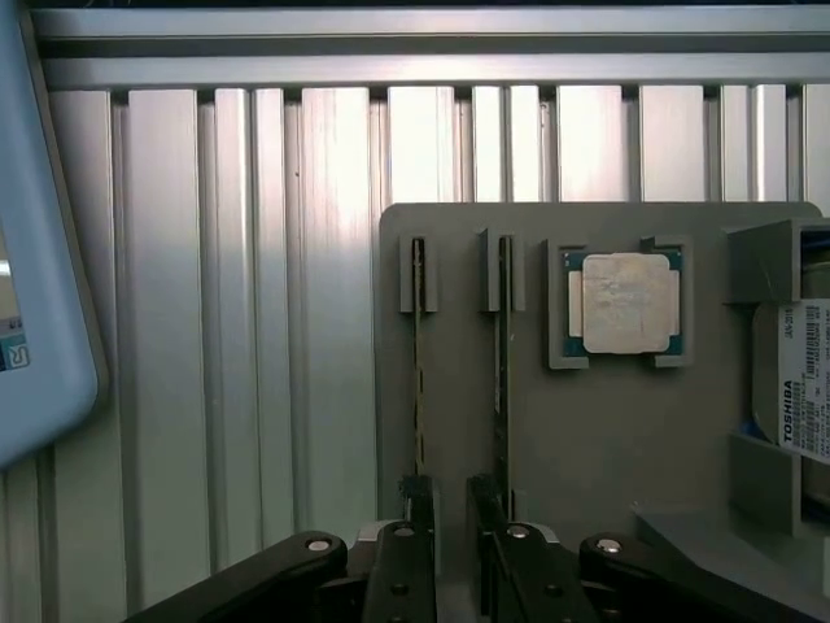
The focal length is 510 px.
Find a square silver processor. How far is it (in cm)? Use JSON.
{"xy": [629, 292], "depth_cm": 22.0}
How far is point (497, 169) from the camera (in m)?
0.240
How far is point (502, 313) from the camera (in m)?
0.213
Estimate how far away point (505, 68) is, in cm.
24.0
